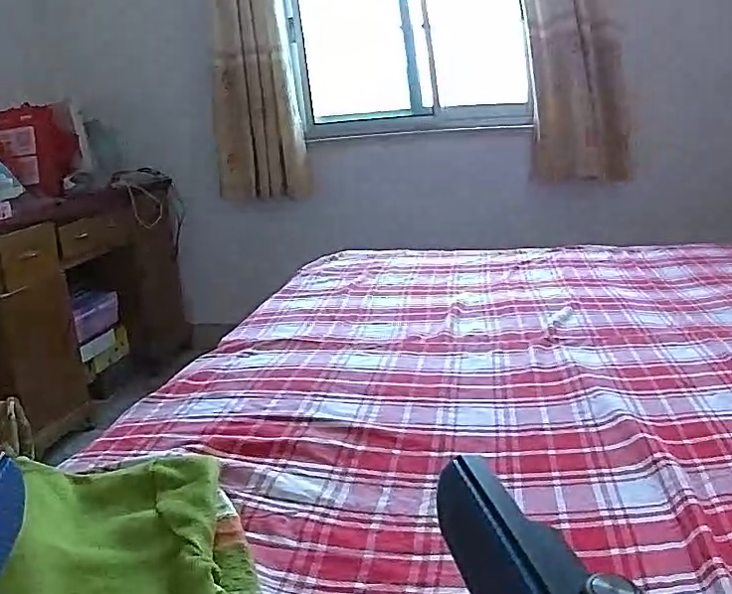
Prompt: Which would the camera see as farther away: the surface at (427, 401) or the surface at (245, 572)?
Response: the surface at (427, 401)

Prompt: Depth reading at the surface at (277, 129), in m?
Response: 2.22 meters

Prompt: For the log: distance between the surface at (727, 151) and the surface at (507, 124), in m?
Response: 0.88 meters

